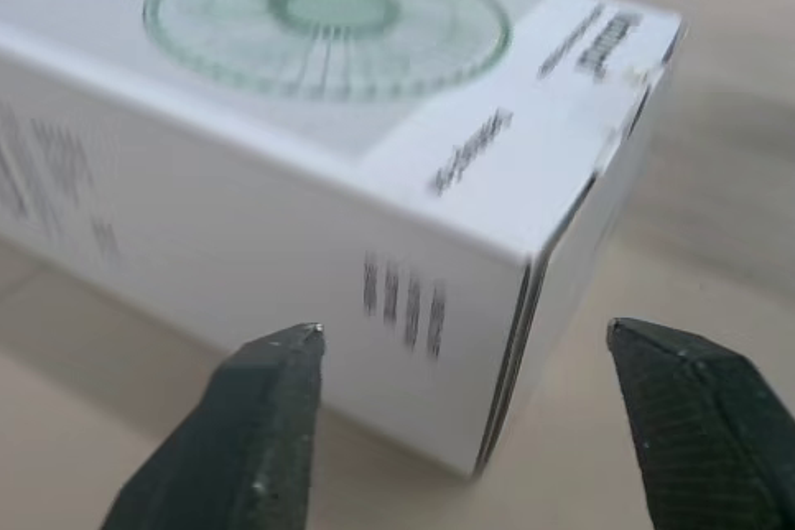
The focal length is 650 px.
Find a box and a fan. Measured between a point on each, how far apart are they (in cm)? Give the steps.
Box: at (262, 122), depth ≈ 15.9 cm
Fan: at (361, 23), depth ≈ 20.4 cm
Offset in the image plane ≈ 4.7 cm
Depth offset = 20.4 − 15.9 = 4.5 cm
Distance = √(offset in the image plane² + depth offset²) = √(4.7² + 4.5²) = 6.5 cm
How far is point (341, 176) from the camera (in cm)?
14.8
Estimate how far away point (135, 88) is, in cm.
16.1
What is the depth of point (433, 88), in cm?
18.4
